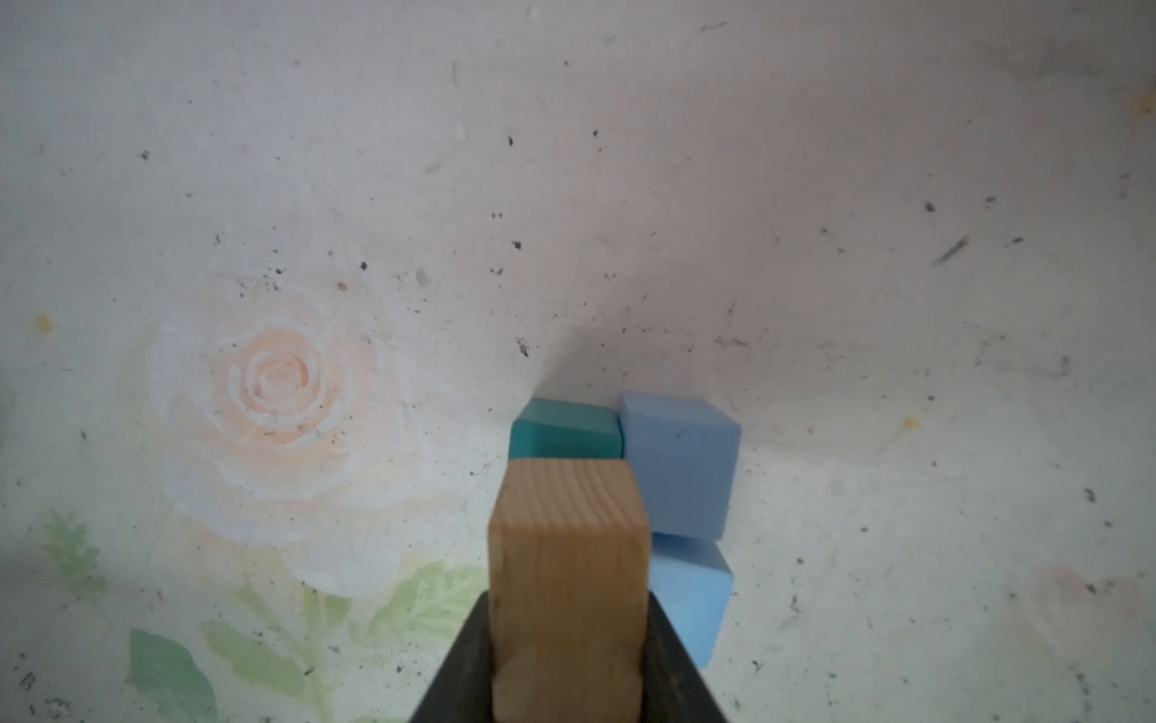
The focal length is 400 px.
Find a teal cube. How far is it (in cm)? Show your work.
Pixel: (564, 429)
Endpoints: (512, 429), (620, 428)
Span in the image = √((620 − 512)² + (429 − 428)²) = 108 px
True span ≈ 2.9 cm
Depth = focal length × true span ÷ span in the image = 400 × 2.9 ÷ 108 = 10.7 cm
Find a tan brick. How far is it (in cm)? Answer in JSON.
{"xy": [567, 564], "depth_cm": 7.2}
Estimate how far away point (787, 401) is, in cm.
13.2
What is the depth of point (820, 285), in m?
0.126
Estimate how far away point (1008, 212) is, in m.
0.119
